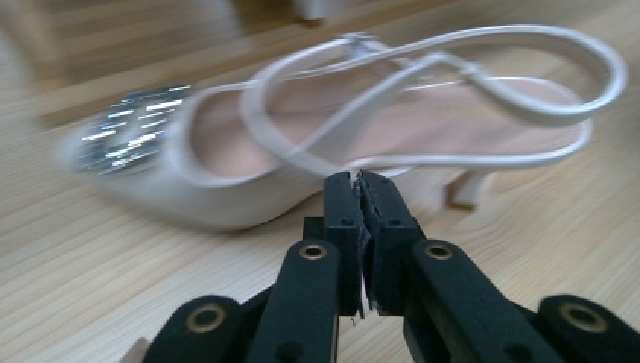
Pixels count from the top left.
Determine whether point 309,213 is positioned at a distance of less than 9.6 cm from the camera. No.
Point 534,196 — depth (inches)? About 7.6 in.
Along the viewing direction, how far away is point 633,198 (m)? About 0.196 m.
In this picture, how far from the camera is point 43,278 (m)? About 0.151 m.
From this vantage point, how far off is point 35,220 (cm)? About 16.7 cm.
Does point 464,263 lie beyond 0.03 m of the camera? Yes.
